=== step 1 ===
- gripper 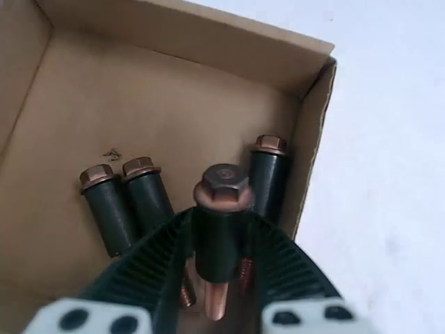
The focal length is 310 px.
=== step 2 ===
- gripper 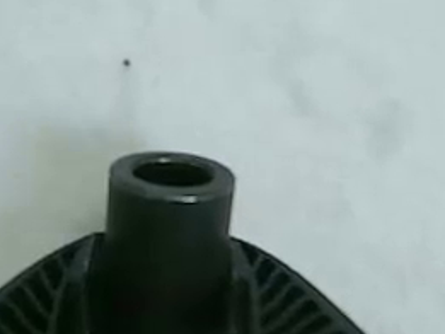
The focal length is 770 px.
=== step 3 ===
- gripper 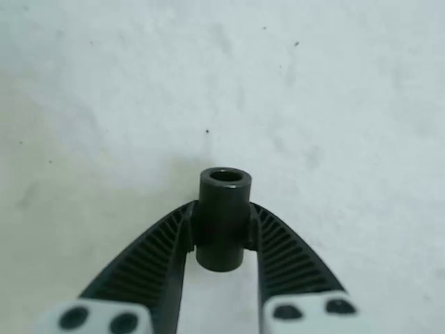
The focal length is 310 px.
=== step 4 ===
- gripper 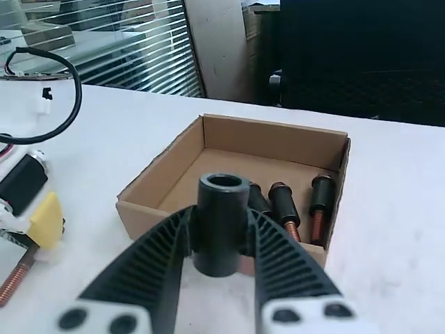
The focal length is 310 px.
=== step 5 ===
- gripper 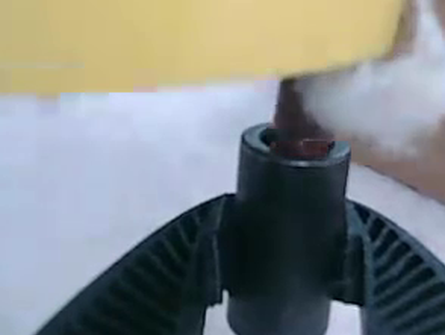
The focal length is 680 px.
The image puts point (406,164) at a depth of 201 millimetres.
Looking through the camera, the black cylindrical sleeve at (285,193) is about 109 millimetres away.
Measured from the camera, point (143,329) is 94 millimetres away.
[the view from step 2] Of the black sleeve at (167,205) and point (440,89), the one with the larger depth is point (440,89).
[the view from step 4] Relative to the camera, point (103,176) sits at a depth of 329 millimetres.
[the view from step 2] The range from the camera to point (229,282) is 120 millimetres.
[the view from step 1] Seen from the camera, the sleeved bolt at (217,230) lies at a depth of 114 millimetres.
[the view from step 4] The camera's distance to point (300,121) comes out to 386 millimetres.
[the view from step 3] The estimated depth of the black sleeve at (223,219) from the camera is 113 millimetres.
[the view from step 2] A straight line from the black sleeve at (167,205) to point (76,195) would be 31 millimetres long.
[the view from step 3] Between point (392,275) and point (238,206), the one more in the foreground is point (238,206).
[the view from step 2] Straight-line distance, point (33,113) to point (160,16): 28 millimetres.
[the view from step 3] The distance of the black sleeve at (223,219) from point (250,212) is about 12 millimetres.
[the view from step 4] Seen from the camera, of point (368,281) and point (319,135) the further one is point (319,135).
